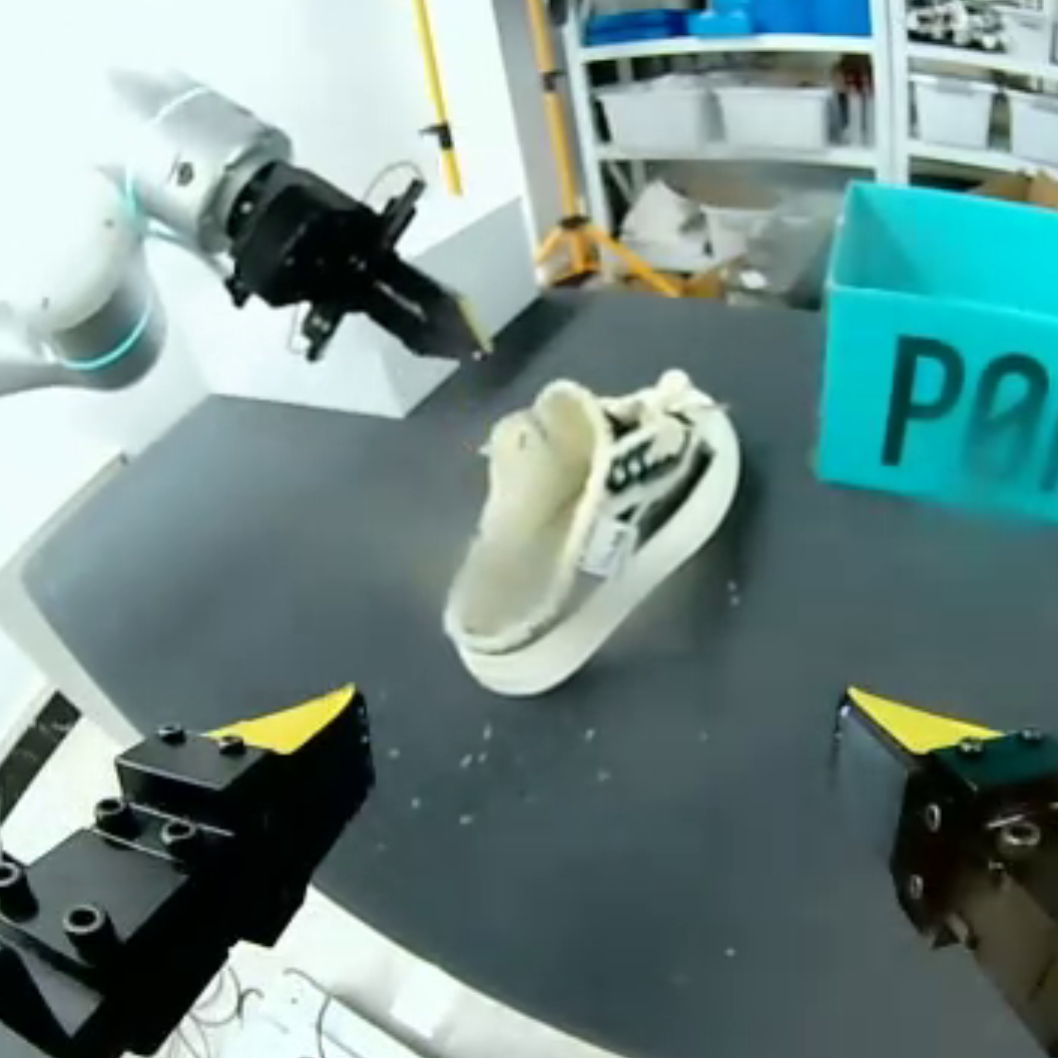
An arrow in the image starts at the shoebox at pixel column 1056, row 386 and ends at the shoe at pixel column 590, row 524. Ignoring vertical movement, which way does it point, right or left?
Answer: left
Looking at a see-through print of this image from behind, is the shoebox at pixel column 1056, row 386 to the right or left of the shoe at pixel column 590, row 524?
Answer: left
